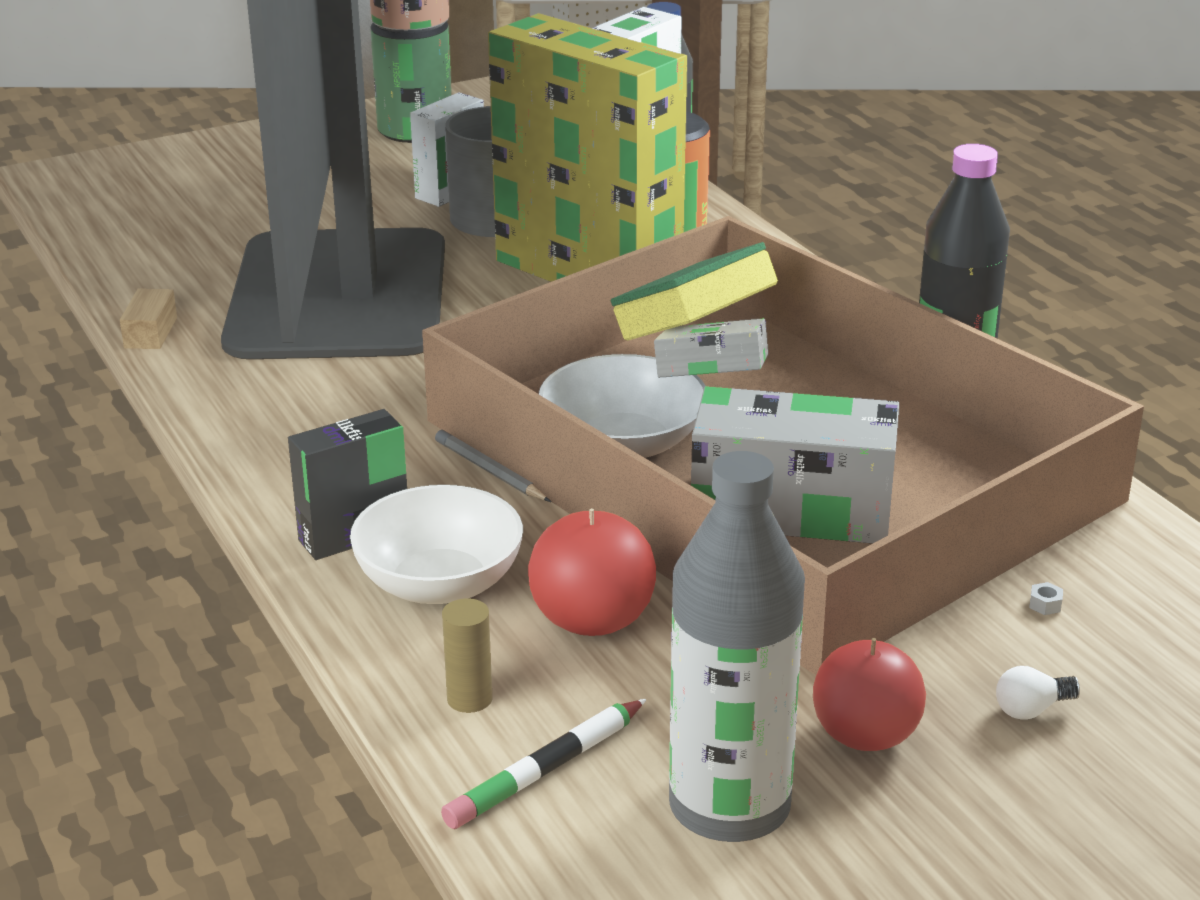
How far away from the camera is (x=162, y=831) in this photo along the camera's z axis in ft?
6.453

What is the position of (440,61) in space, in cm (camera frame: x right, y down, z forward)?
(-15.2, -37.0, 183.7)

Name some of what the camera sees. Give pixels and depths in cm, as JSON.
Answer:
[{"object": "box", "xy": [711, 348], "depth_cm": 131.8}, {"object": "nut", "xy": [1046, 598], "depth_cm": 120.3}]

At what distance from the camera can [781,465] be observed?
1.249 metres

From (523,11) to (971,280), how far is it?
2.026m

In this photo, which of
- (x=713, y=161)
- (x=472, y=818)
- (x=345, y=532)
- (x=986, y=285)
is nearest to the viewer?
(x=472, y=818)

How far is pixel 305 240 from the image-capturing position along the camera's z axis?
1.337 metres

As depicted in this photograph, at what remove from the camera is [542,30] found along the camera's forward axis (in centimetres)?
153.9

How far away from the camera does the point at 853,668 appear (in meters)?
1.070

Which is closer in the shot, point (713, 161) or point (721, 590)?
point (721, 590)

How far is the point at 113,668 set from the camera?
2198 millimetres

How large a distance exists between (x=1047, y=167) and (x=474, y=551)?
2.398 m

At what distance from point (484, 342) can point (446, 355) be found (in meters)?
0.058

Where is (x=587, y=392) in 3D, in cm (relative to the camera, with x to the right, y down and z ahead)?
(-0.9, -4.2, 140.8)

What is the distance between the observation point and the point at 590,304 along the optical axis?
1469 mm

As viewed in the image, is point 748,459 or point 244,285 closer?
point 748,459

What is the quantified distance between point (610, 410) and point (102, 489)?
4.256 ft

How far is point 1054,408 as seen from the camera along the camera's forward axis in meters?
1.333
